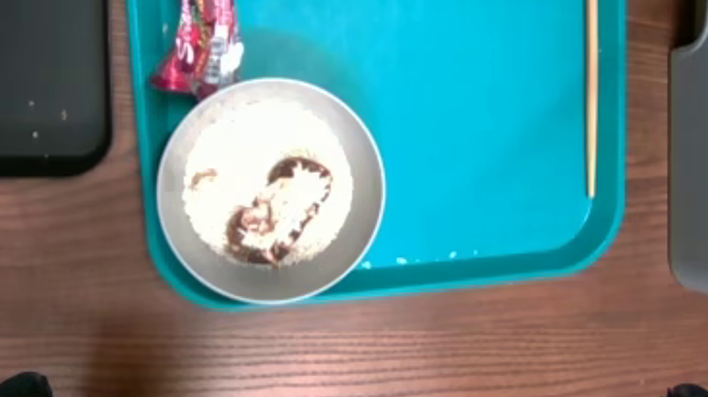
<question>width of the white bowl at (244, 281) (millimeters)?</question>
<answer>Approximately 125 millimeters.</answer>
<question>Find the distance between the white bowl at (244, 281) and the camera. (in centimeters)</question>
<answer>34.6 centimeters.</answer>
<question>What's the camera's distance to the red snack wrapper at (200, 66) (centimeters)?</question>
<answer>Roughly 32.8 centimeters from the viewpoint.</answer>
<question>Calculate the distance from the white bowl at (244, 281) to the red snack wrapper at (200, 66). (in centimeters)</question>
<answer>Somewhere around 11.8 centimeters.</answer>
